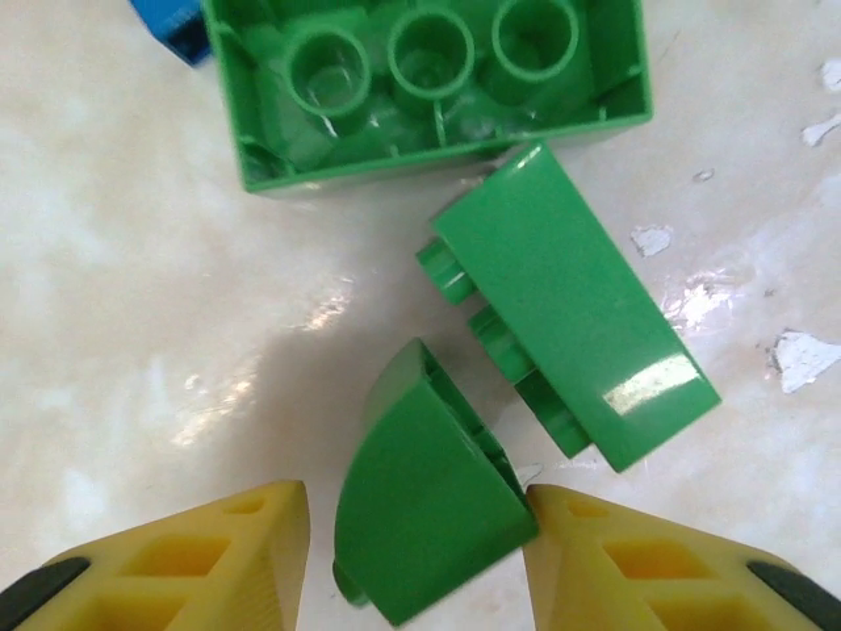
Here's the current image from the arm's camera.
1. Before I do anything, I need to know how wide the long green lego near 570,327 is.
Approx. 0.9 inches.
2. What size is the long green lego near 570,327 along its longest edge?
Approx. 1.8 inches.
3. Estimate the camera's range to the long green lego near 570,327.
Approx. 3.0 inches.
